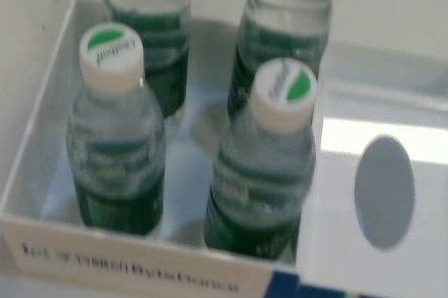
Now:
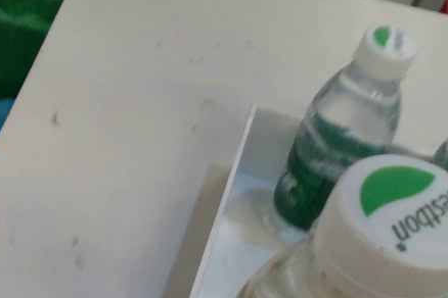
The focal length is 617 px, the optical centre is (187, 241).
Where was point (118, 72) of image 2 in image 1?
out of view
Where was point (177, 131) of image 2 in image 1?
[26, 35]
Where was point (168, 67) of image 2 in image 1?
out of view
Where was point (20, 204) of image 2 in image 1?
out of view
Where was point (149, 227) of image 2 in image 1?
out of view
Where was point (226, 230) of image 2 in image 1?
hidden
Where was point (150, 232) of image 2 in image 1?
[0, 144]
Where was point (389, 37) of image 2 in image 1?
out of view
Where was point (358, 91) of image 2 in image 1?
out of view
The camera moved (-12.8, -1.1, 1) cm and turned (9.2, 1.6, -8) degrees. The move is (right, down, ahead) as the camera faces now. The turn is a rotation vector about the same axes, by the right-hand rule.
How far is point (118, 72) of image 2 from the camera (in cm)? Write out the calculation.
In image 1: out of view, so can't triangulate
Depth by eye ≈ 59.8 cm
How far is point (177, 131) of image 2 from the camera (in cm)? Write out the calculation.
In image 1: (26, 35)
Lens distortion: small
Without the rotation = (26, 35) rotated by (-9.2, -1.6, 8) degrees = (37, 119)
Parallax in x = 37 − 177 = -140 px
Pixels from centre = 37 − 187 = -150 px
Depth = (focal length × move right − pixels from centre × move ahead) / parallax = (617 × (-12.8) − (-150) × 1) / (-140) = (-7897.6 − (-150)) / (-140) = -7747.6 / (-140) = 55.3 cm
